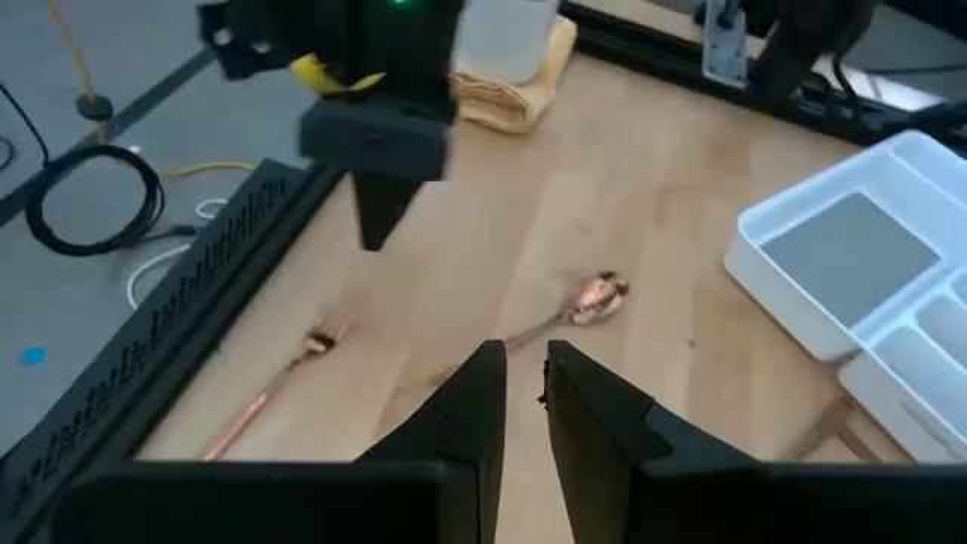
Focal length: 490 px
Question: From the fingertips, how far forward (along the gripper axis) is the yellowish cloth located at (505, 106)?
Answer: Approx. 383 millimetres.

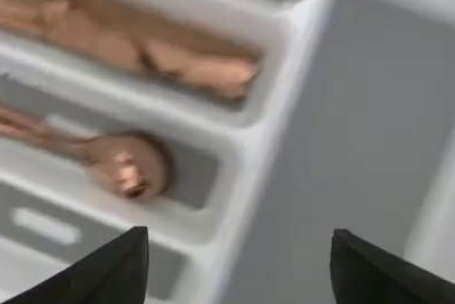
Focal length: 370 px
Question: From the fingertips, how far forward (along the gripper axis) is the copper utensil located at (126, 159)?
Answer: Approx. 92 millimetres.

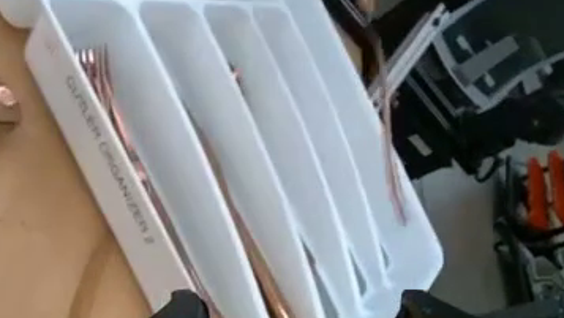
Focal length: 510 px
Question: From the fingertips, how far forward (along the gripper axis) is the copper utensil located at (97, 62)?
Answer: Approx. 196 millimetres.

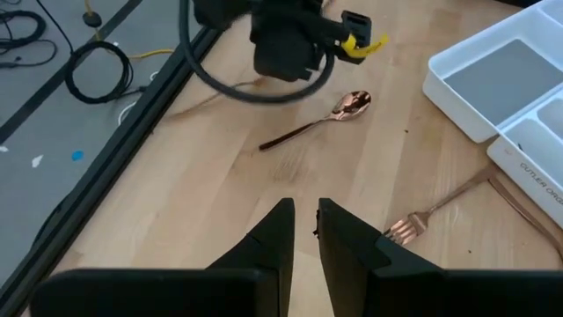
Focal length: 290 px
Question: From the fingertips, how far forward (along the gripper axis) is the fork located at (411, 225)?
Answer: Approx. 174 millimetres.

